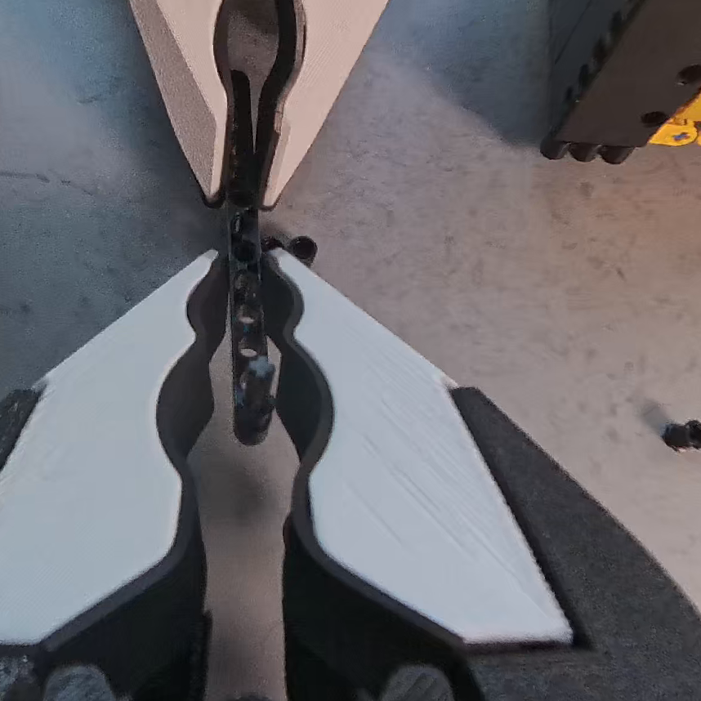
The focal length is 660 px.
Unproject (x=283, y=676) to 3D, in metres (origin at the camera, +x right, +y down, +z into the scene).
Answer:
(-0.016, 0.073, 0.151)

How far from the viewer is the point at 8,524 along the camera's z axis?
7.0 centimetres

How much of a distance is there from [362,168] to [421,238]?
0.03 meters

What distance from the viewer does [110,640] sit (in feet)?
0.21

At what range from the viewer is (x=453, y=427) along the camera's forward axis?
0.302ft

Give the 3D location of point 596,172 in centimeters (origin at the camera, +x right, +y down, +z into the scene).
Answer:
(6.9, -5.2, 20.3)

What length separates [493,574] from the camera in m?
0.07

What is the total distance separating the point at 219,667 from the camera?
5.83 inches

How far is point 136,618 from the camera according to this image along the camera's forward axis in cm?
6.6

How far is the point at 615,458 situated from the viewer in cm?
18.2

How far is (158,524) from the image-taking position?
73 millimetres

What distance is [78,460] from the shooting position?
0.08 metres

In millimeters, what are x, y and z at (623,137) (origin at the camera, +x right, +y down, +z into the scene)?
(68, -55, 180)
